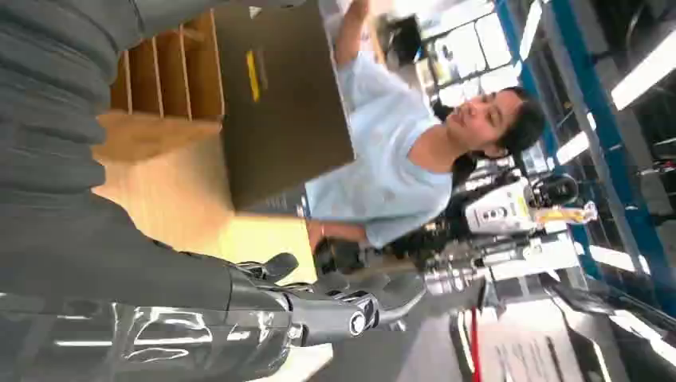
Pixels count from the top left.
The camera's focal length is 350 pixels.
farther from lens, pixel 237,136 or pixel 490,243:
pixel 490,243
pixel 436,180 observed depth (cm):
91.5
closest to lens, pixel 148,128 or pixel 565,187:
pixel 148,128
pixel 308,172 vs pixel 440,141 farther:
pixel 440,141
